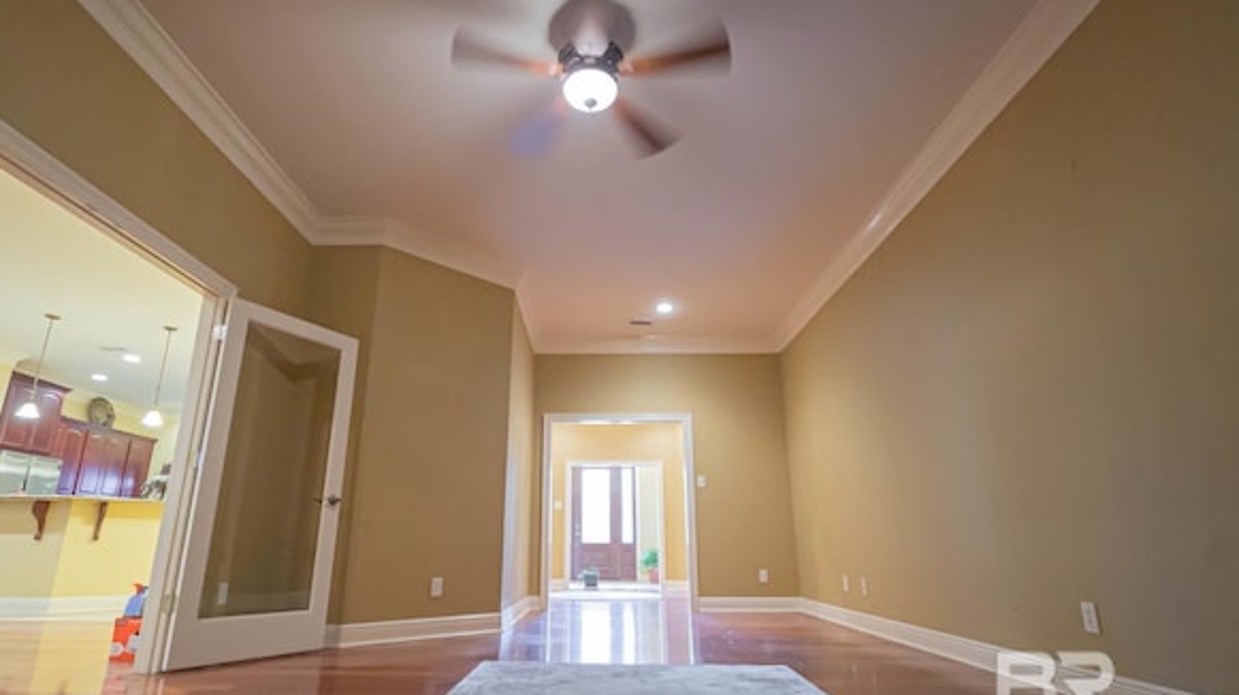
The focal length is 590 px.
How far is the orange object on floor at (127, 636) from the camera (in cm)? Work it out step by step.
Endpoints: (129, 616), (121, 662)
Real size ≈ 25.1 cm
Size in pixels = √((129 − 121)² + (662 − 616)²) = 47 px
Depth = focal length × real size ÷ size in pixels = 590 × 25.1 ÷ 47 = 315.1 cm
